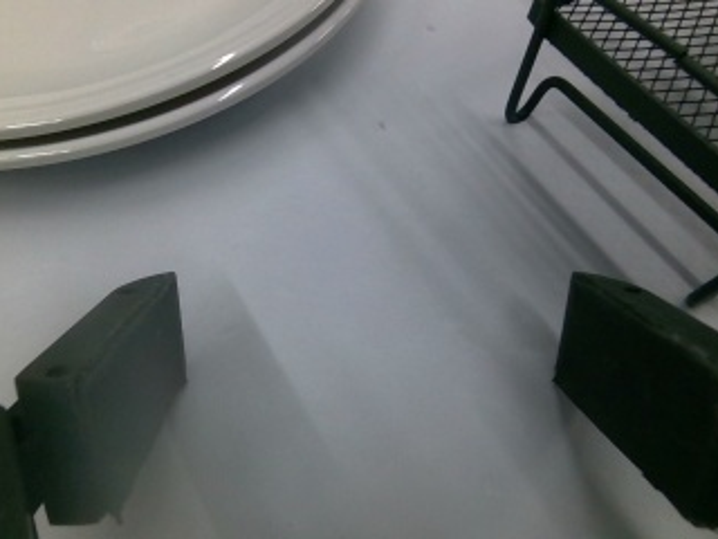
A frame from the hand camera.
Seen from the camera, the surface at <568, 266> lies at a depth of 4.6 inches.
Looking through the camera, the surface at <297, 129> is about 5.3 inches away.
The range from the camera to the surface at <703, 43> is 6.1 inches.
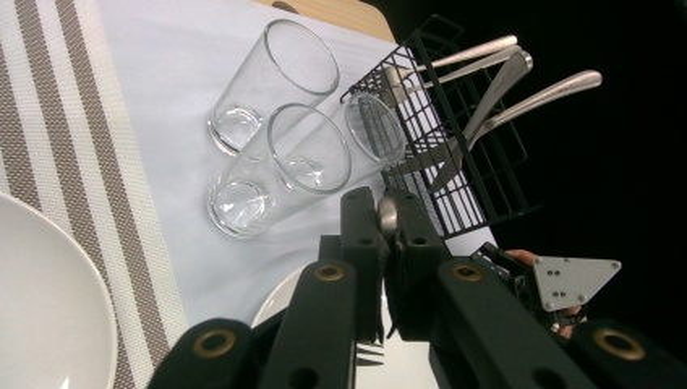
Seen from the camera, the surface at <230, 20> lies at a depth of 14.5 inches.
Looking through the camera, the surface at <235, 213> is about 10.0 inches away.
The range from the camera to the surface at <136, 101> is 10.6 inches.
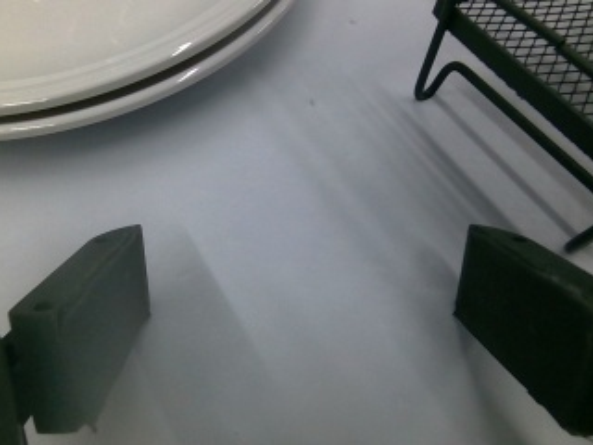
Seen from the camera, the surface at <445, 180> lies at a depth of 4.8 inches.
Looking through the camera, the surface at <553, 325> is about 2.6 inches away.
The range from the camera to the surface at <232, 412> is 3.6 inches.
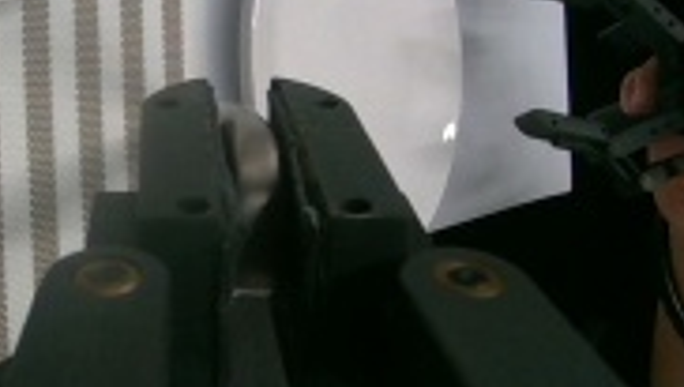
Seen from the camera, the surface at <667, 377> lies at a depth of 23.8 inches.
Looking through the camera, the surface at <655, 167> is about 18.8 inches away.
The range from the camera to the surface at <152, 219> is 3.0 inches.
